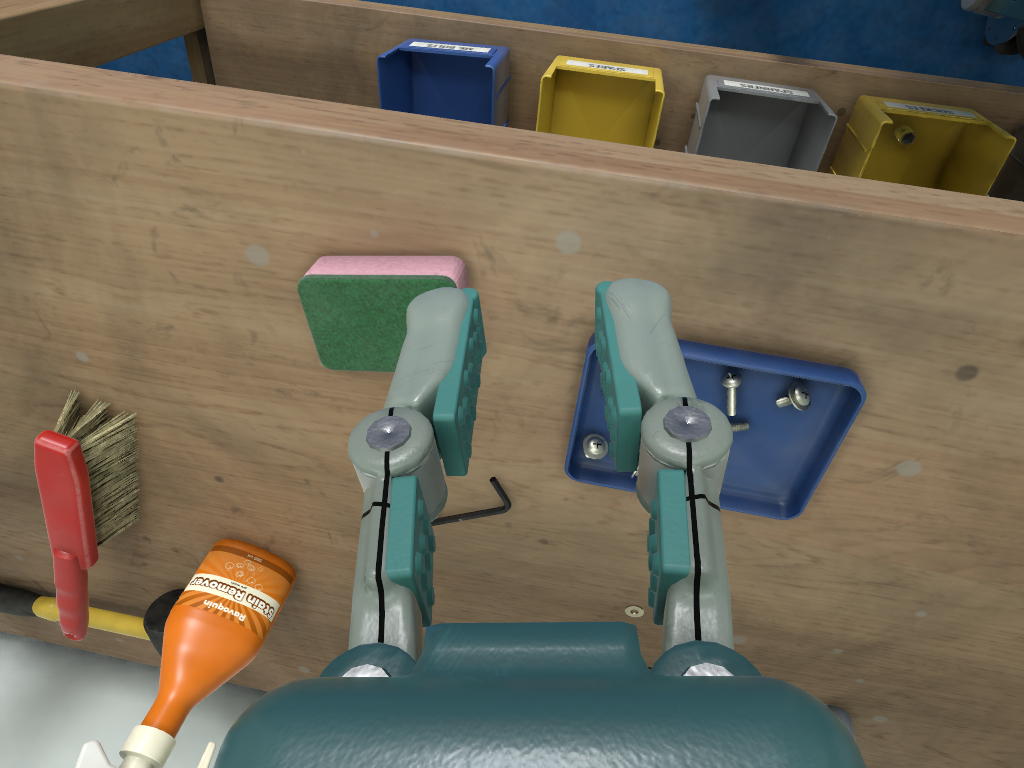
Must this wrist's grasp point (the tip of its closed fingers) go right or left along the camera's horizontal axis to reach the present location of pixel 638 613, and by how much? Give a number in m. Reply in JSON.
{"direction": "right", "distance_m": 0.104}

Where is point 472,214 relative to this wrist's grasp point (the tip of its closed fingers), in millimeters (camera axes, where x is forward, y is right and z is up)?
(244, -27, 89)

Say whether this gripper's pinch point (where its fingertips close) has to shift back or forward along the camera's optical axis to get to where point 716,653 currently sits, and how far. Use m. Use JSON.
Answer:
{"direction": "back", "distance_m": 0.050}

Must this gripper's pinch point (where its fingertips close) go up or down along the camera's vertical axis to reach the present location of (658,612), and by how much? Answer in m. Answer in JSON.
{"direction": "down", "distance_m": 0.036}

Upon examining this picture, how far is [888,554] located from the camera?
0.470 metres

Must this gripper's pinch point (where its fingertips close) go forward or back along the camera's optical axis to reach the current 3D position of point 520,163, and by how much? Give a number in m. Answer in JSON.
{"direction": "forward", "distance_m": 0.222}

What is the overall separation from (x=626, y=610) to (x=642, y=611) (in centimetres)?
1.4

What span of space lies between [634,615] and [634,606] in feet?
0.044

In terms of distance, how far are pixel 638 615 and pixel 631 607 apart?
12 mm

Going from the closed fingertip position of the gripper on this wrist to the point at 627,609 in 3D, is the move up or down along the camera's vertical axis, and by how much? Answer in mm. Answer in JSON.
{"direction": "down", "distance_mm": 200}

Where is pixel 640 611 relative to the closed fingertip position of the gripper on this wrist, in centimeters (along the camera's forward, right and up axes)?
(44.3, 10.6, -20.1)

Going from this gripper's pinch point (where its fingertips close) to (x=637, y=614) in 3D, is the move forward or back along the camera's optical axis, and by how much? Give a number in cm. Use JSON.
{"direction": "forward", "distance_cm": 44.6}

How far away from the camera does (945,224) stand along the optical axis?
324 millimetres

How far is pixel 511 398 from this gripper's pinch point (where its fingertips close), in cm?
32.2

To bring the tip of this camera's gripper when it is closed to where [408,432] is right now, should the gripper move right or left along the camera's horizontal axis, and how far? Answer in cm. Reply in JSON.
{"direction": "left", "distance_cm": 2.0}

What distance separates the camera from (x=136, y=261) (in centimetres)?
42.6

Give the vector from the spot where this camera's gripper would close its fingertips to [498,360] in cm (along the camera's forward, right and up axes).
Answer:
(30.4, -1.4, 1.0)

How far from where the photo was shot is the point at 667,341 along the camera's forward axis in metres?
0.108

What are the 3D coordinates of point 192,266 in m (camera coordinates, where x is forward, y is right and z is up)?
(0.421, -0.205, 0.076)

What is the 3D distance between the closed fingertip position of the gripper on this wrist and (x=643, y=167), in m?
0.258
